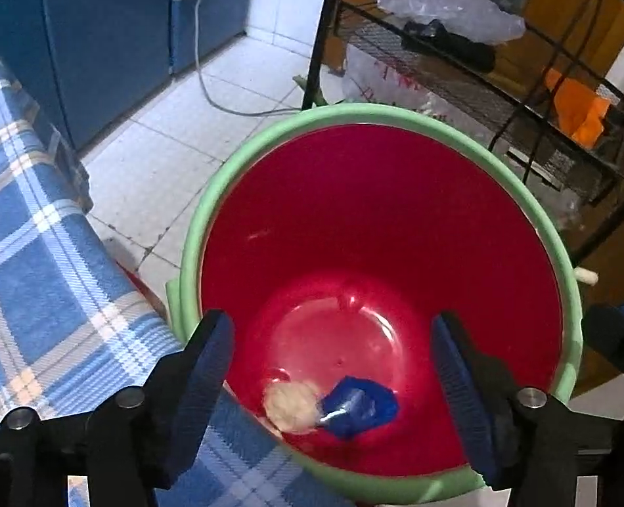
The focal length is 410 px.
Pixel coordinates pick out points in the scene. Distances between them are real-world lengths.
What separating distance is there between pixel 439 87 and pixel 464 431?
0.406 m

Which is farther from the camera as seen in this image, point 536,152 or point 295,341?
point 295,341

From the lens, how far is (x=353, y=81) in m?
0.550

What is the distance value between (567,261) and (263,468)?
22.1 centimetres

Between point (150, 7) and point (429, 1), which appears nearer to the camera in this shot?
point (429, 1)

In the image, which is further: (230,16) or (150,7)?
(230,16)

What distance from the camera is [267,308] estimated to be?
0.432 meters

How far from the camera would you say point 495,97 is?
0.358m

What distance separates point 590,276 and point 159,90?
1.114 meters

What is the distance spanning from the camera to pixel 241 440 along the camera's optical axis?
136mm

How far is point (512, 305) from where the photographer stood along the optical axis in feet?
0.931

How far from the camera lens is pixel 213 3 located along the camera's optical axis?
0.996m

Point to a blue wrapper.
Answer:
[365, 406]

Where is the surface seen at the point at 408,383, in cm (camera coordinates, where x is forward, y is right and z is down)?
(42.2, 10.3, 14.4)

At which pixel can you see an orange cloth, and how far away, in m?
(581, 108), 0.396 m

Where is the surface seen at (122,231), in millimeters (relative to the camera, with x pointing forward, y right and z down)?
(810, -410, -40)

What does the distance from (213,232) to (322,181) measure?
4.29 inches

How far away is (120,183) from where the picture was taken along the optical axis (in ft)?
2.849

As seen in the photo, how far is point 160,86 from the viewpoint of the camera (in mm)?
1025

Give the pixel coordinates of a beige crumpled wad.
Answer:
(289, 405)
